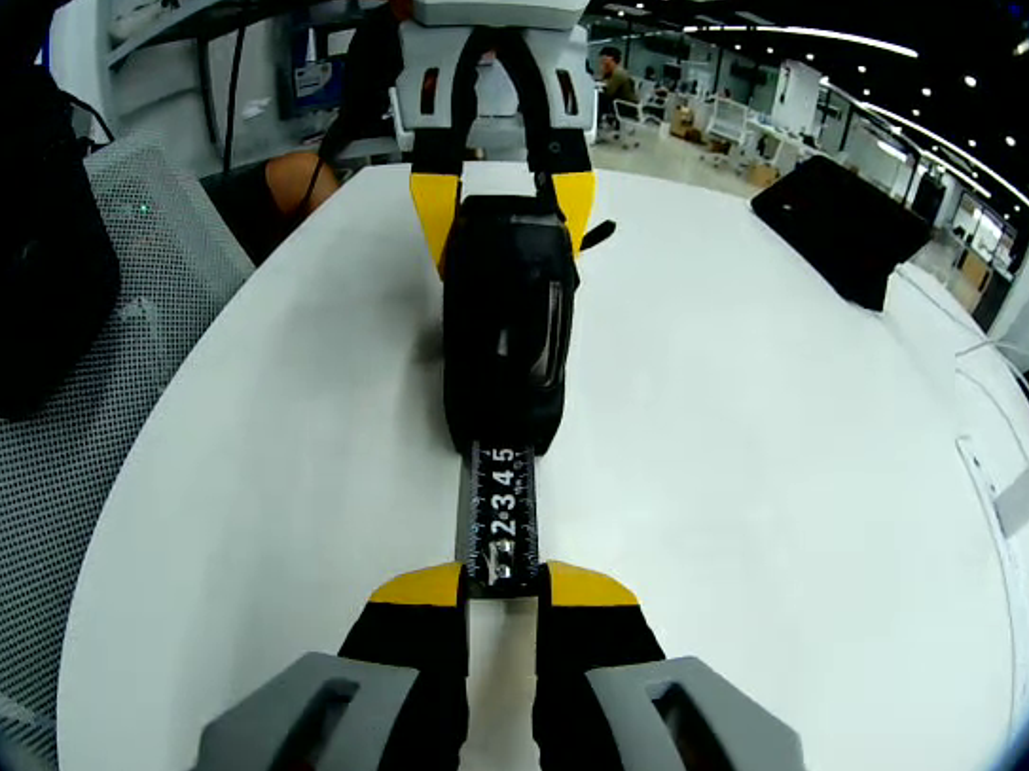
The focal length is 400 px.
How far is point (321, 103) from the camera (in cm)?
181.9
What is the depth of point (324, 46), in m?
1.75
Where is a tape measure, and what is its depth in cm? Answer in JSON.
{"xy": [503, 538], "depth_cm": 12.2}
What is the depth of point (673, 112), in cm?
379.2
